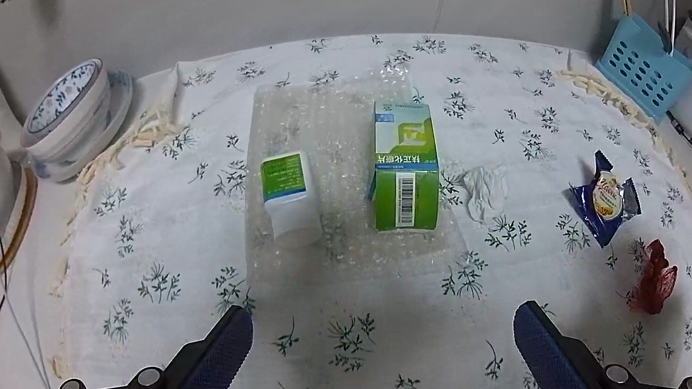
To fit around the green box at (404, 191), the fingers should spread 5 centimetres.
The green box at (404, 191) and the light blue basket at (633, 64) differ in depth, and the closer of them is the green box.
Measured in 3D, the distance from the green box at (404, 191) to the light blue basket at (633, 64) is 47 centimetres.
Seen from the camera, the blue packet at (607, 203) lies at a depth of 29 centimetres.
